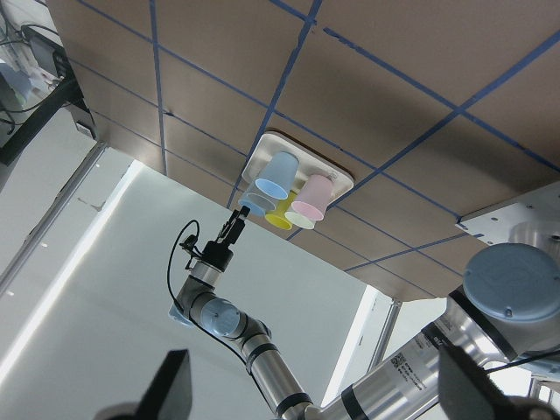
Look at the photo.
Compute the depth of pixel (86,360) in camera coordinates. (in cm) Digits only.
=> 219.1
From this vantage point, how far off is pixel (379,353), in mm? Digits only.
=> 1431
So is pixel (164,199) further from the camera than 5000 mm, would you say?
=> No
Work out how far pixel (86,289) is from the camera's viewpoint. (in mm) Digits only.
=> 2277
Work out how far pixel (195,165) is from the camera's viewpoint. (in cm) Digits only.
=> 120.1
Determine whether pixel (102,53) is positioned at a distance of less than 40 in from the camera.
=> Yes
